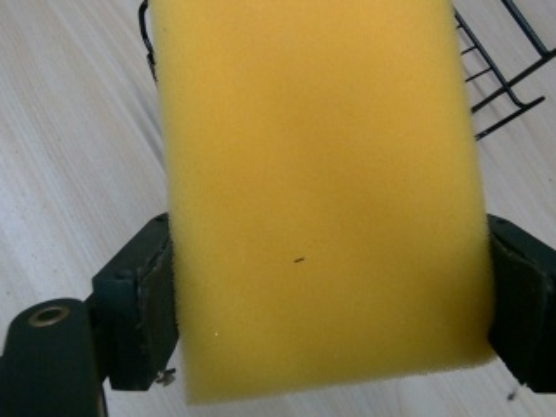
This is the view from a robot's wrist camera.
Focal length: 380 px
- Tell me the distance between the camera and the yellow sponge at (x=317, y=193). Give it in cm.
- The depth of the yellow sponge at (x=317, y=193) is 8.1 cm.
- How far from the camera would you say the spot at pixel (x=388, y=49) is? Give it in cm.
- Along the camera's viewing axis, the spot at pixel (x=388, y=49) is 8.3 cm out.
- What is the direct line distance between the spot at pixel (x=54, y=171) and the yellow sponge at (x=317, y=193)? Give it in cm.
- The real-world distance between the spot at pixel (x=54, y=171) and the yellow sponge at (x=317, y=193) is approximately 19.4 cm.
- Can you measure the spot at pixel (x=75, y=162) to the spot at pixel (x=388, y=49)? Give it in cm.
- Going straight from the spot at pixel (x=75, y=162) to the spot at pixel (x=388, y=49) covers 19.8 cm.
